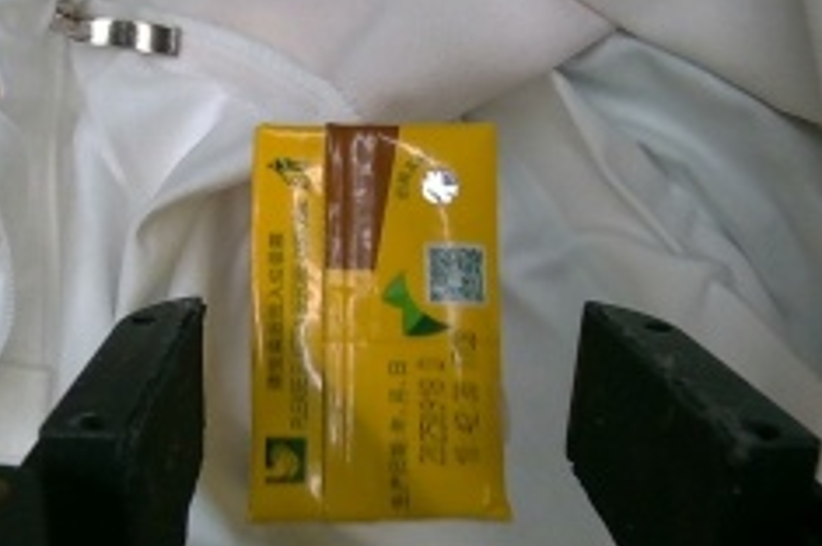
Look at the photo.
Sanity check: how long is the yellow juice carton located at (376, 320) really? Use a full sentence.
Tip to tip, the yellow juice carton located at (376, 320) measures about 0.060 meters.

Which is the closer of the two, the yellow juice carton located at (376, 320) or the white tote bag located at (694, 89)? Use a full sentence.
From the camera's viewpoint, the closer of the yellow juice carton located at (376, 320) and the white tote bag located at (694, 89) is the yellow juice carton.

How wide does the yellow juice carton located at (376, 320) measure? Use a full sentence.
Measured across, the yellow juice carton located at (376, 320) comes to 0.037 meters.

